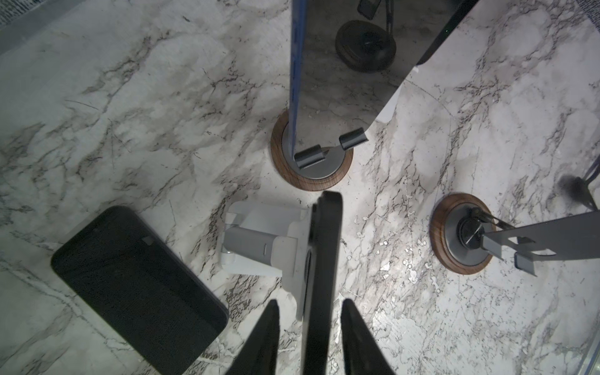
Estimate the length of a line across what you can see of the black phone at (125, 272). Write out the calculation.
Real span ≈ 14.6 cm
Edge pixels: (82, 230), (204, 349)
Span in pixels = √((204 - 82)² + (349 - 230)²) = 170 px
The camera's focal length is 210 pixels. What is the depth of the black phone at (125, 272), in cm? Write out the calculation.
Distance = focal length · real span / span in pixels = 210 · 14.6 / 170 = 18.0 cm
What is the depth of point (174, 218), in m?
0.20
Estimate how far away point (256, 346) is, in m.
0.07
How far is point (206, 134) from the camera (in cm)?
21.7
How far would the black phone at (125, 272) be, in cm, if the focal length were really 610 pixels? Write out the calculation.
Distance = focal length · real span / span in pixels = 610 · 14.6 / 170 = 52.4 cm
